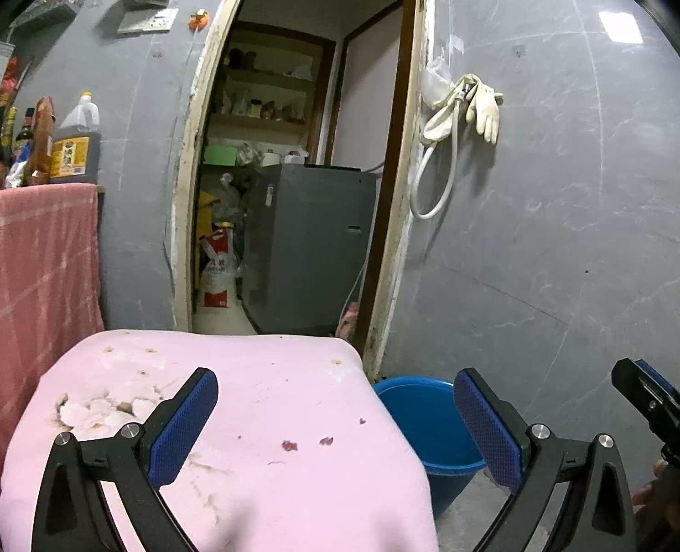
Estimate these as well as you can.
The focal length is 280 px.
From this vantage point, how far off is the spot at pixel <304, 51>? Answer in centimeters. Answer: 168.8
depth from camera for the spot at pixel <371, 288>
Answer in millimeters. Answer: 1088
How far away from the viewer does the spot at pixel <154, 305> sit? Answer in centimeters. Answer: 65.7
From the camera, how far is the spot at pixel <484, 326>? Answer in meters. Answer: 0.774
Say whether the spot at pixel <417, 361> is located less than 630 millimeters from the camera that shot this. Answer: No.
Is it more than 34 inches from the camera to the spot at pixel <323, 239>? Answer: Yes.
